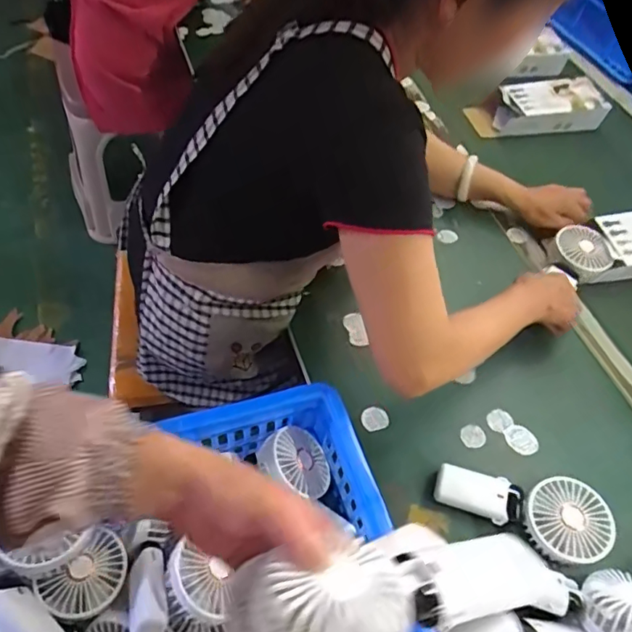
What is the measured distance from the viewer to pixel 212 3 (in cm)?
111.4

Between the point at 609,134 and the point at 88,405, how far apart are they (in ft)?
3.545

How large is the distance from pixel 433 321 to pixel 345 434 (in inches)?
6.35

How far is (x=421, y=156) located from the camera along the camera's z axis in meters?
0.528

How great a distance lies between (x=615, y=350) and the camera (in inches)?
29.28

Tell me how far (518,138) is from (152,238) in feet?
2.442

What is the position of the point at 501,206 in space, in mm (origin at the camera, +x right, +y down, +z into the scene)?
(299, -178, 847)

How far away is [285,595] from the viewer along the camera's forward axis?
27.3 cm

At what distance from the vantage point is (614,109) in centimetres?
100.5

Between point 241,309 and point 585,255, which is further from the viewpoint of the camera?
point 585,255

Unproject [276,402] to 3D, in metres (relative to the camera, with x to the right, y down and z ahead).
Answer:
(-0.044, 0.096, 0.568)

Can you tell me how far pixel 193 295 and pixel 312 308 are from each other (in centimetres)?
17.5

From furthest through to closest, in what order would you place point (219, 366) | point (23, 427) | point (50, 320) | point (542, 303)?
point (50, 320) > point (219, 366) > point (542, 303) > point (23, 427)

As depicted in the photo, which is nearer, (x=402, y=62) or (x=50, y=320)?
(x=402, y=62)

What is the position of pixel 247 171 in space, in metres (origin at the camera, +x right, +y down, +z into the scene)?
(-0.081, -0.171, 0.600)

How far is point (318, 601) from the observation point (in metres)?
0.269

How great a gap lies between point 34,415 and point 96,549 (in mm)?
272

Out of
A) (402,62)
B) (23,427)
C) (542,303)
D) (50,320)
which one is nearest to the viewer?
(23,427)

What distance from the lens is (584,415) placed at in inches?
27.10

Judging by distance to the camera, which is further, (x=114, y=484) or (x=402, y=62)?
(x=402, y=62)

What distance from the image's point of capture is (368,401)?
0.672 metres

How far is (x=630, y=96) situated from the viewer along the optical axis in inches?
43.61

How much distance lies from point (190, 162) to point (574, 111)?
77.8cm
